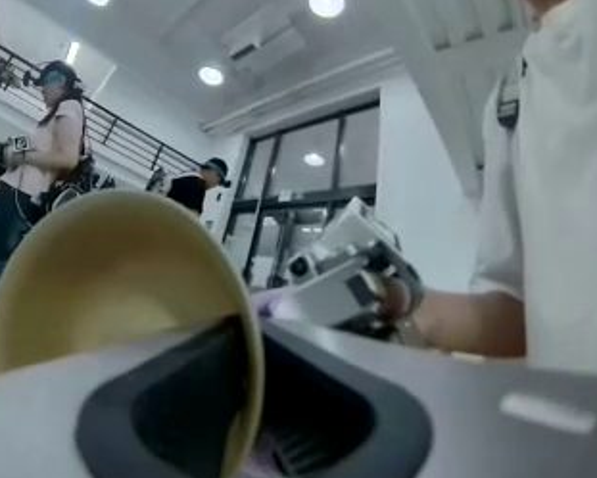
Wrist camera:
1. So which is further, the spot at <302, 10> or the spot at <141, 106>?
spot at <141, 106>
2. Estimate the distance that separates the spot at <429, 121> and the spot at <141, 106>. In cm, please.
587
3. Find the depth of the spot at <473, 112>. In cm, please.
239
